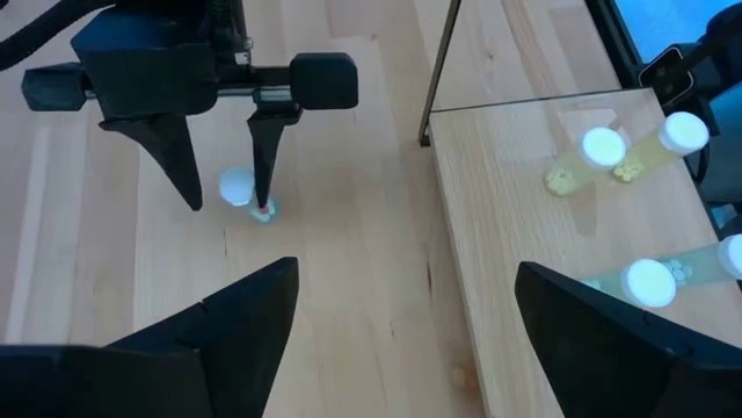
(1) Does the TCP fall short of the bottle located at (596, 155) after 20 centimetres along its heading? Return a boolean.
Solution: false
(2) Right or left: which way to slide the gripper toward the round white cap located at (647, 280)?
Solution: right
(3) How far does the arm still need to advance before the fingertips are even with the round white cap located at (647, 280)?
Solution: about 8.5 centimetres
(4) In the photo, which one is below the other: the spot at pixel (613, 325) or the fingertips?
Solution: the spot at pixel (613, 325)
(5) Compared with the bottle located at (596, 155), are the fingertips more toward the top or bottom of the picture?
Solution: bottom
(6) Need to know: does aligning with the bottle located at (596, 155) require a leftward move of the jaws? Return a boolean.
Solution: false
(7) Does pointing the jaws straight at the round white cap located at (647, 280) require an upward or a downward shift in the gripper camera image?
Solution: down
